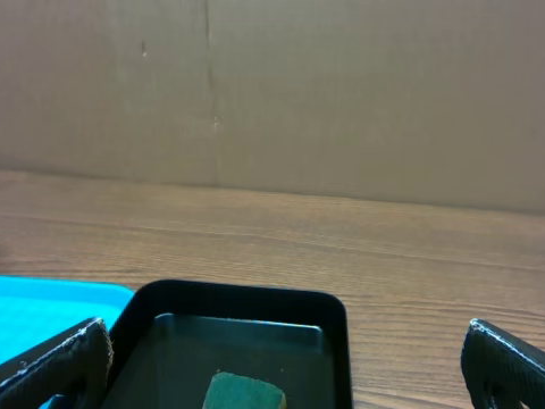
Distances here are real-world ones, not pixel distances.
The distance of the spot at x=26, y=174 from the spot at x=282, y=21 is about 53.6 centimetres.
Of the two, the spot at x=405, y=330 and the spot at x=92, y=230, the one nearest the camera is the spot at x=405, y=330.
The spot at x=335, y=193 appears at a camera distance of 62.8 centimetres.
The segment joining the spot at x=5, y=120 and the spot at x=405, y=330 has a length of 73.6 centimetres.
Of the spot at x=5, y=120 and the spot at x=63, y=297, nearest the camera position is the spot at x=63, y=297.
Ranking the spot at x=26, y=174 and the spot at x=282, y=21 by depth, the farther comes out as the spot at x=26, y=174.
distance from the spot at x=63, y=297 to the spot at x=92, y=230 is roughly 15.3 centimetres
